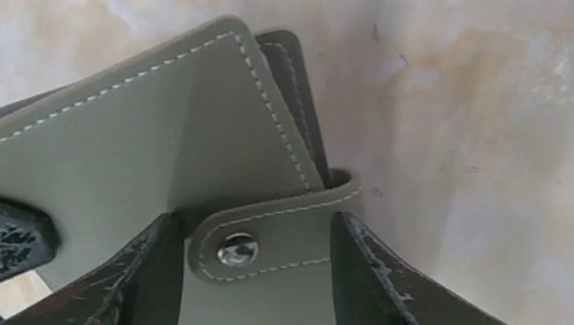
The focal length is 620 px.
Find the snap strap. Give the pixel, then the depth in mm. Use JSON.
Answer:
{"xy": [282, 248], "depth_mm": 152}

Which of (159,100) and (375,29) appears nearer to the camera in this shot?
(159,100)

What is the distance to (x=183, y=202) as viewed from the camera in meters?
0.146

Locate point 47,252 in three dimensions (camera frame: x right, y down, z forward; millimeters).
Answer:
(-57, 22, 148)

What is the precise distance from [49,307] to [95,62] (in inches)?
6.47

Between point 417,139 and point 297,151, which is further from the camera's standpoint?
point 417,139

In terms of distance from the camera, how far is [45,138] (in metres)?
0.134

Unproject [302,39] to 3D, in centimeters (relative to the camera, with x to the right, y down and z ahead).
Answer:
(0.5, -3.8, 18.9)

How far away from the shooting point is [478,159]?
16.6cm

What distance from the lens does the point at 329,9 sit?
18.3cm

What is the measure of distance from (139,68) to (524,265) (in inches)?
4.33

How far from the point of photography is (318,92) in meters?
0.188

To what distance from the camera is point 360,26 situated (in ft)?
0.587

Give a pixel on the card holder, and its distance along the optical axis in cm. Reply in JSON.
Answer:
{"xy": [140, 138], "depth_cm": 13.5}

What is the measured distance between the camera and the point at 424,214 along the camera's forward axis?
176mm

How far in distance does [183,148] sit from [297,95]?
2.9 cm

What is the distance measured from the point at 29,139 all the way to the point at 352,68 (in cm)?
9.2

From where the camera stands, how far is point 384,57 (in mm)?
176

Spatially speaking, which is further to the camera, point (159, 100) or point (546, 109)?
point (546, 109)
